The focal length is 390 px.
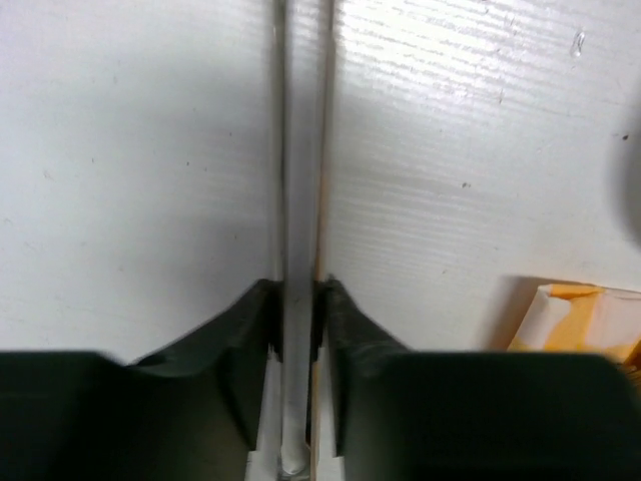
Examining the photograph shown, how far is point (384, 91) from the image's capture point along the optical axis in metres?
0.12

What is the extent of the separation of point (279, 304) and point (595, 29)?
13.6cm

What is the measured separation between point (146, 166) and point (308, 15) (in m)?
0.07

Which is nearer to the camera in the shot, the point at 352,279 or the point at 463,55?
the point at 463,55

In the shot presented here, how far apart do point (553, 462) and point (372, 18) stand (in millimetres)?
122

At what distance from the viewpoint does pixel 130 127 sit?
0.427 feet

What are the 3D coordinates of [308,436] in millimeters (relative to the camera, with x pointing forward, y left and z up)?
(180, 2, -89)

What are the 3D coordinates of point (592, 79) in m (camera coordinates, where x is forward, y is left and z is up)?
(0.121, -0.087, 0.051)

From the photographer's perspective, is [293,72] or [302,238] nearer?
[293,72]

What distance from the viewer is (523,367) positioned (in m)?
0.03

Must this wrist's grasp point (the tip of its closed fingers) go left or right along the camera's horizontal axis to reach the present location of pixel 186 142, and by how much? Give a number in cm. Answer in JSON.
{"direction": "left", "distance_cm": 3.7}

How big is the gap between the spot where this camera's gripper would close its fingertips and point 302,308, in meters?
0.01

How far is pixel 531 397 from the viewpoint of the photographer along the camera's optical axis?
3.1 cm

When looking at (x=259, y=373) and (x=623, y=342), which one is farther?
(x=623, y=342)

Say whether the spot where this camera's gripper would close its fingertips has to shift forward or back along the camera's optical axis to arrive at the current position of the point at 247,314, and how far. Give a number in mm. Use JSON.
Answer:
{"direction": "back", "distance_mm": 42}

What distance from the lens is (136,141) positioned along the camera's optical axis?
132 millimetres

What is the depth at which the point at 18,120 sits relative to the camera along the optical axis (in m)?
0.13

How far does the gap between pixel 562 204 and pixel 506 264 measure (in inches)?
1.09

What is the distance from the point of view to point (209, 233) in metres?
0.14

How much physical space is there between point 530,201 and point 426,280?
0.149 ft

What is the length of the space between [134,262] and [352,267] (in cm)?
8.2

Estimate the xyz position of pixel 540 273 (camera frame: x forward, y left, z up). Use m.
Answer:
(0.147, -0.085, -0.011)

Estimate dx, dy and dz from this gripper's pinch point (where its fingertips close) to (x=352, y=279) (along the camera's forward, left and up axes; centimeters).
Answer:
(0.0, -2.0, 0.4)

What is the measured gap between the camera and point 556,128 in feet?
0.42

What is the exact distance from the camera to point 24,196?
0.459 ft
